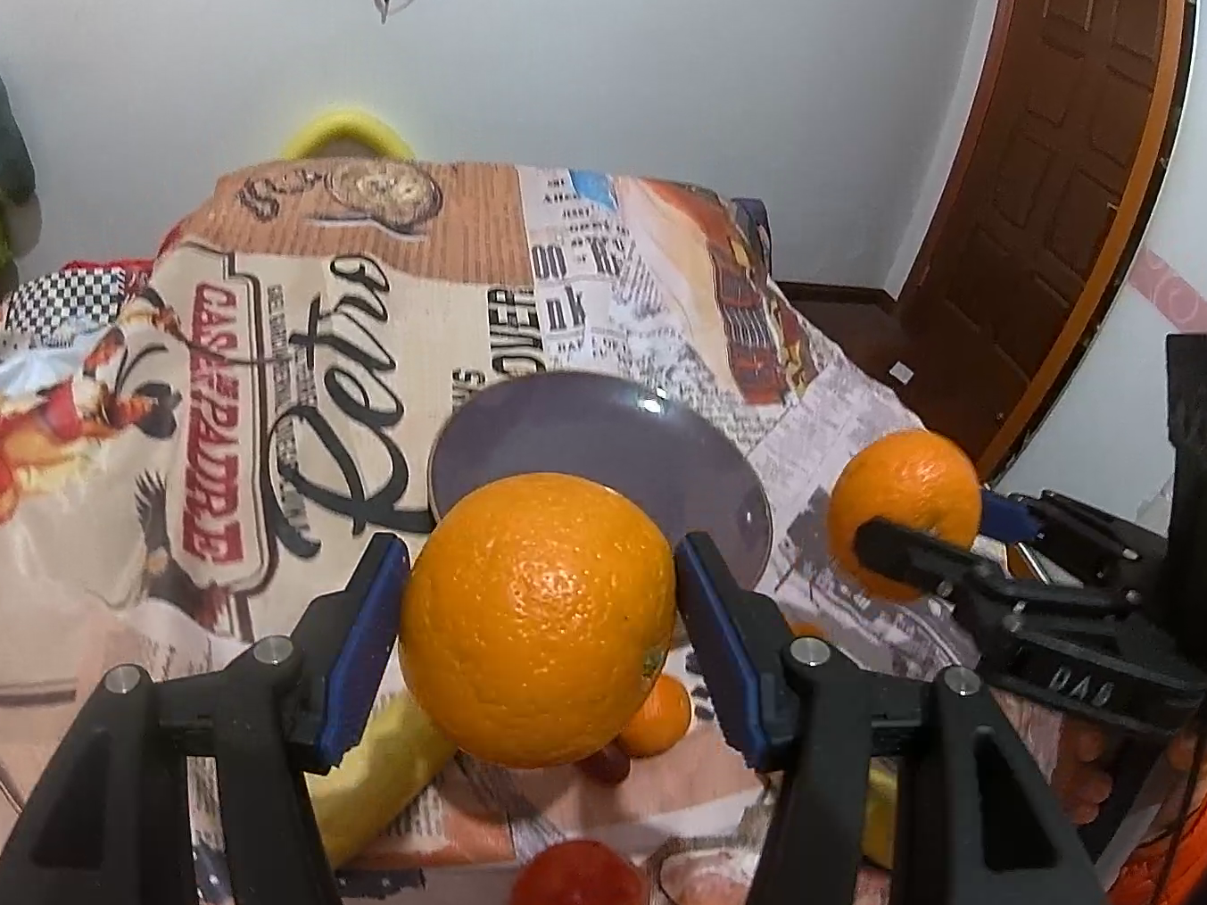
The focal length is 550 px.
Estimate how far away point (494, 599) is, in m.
0.091
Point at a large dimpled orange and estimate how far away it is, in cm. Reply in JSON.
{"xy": [541, 598], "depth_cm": 9.1}
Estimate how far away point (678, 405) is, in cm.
36.1
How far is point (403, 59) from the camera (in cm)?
105.0
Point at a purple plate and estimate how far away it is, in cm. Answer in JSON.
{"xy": [605, 428], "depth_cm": 34.5}
